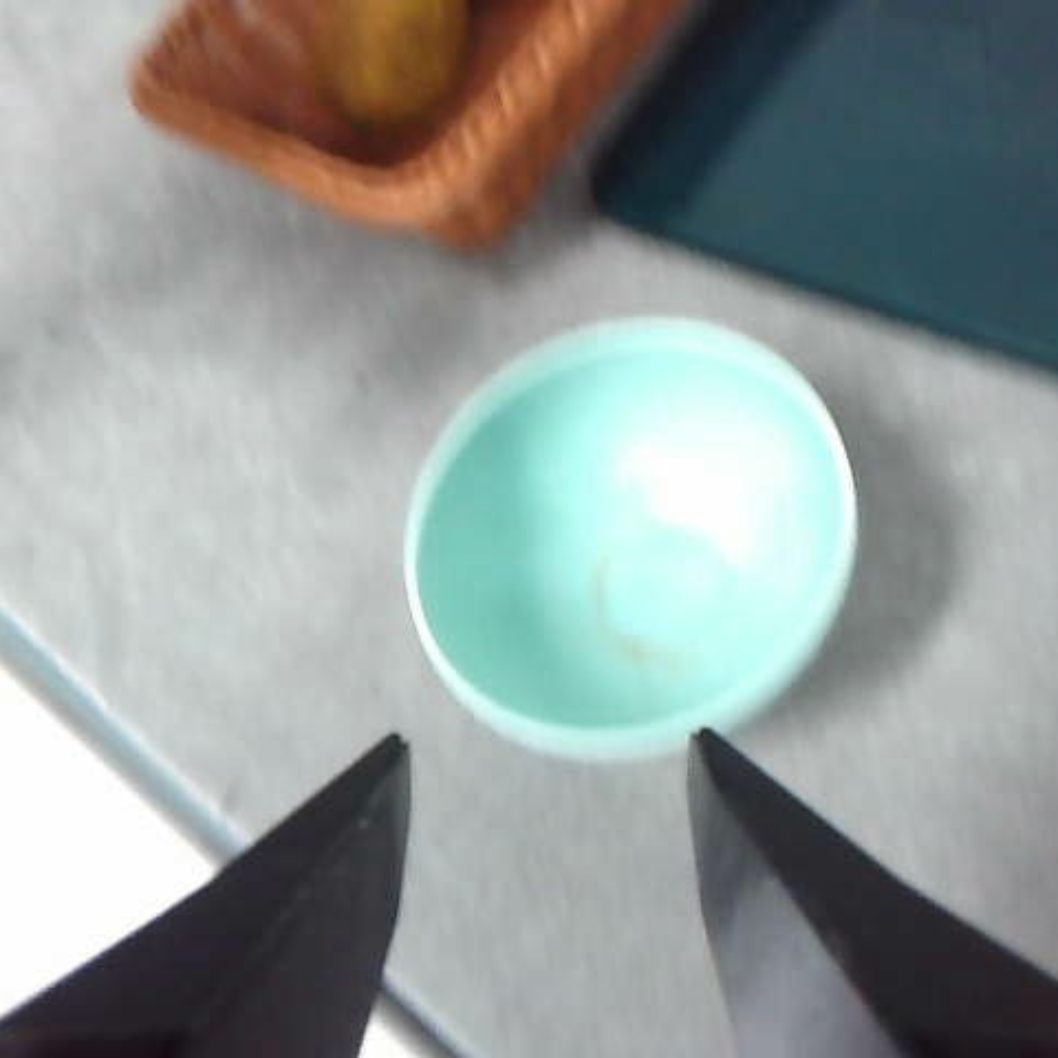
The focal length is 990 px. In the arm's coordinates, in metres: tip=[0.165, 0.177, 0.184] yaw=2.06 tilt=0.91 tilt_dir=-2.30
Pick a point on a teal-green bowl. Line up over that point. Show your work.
Teal-green bowl: pixel (631, 534)
Spot straight below the gripper: (793, 901)
Error right in the image: about -0.039 m
Error up in the image: about 0.110 m
Image right, in the arm's axes = (cos(yaw), sin(yaw)) = (cos(2.06), sin(2.06)) = (-0.470, 0.883)
Image up, in the arm's axes = (-sin(yaw), cos(yaw)) = (-0.883, -0.470)
Move = error right * image right + error up * image up = -0.039 * (-0.470, 0.883) + 0.110 * (-0.883, -0.470) = (-0.079, -0.086) m
Goal = tip + move = (0.165, 0.177) + (-0.079, -0.086) = (0.086, 0.091) m
Distance to move = sqrt((-0.079)^2 + (-0.086)^2) = 0.117 m
Lined up to begin with (within 0.02 m)? 0.117 >= 0.02, so no
